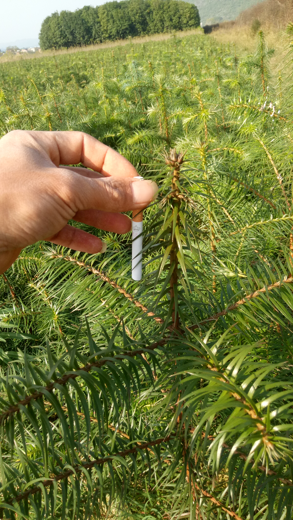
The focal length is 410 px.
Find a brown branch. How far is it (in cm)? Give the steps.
Location: (177, 201)
Endpoints: (174, 148), (174, 327)
Apparent size = 327 - 148 = 179 px
Physical size ≈ 14.5 cm
Depth = focal length · physical size / apparent size = 410 · 14.5 / 179 = 33.2 cm
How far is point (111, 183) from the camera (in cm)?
47.8
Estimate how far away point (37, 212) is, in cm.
48.1
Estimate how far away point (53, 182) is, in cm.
46.2
